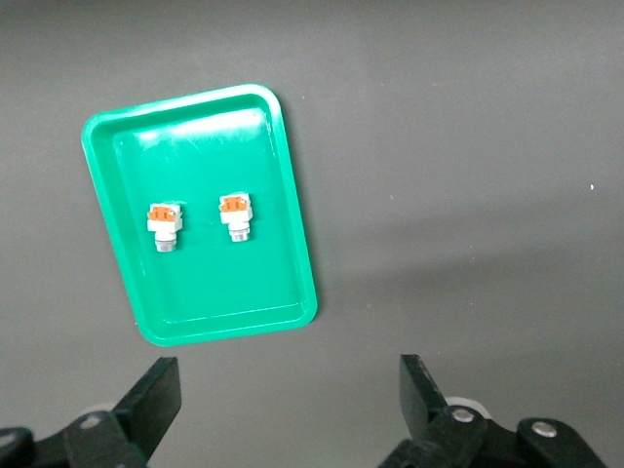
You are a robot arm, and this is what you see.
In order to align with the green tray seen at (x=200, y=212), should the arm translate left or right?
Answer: left
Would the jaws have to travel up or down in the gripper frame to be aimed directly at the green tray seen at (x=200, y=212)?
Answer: up
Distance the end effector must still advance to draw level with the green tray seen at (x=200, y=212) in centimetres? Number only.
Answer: 37.3
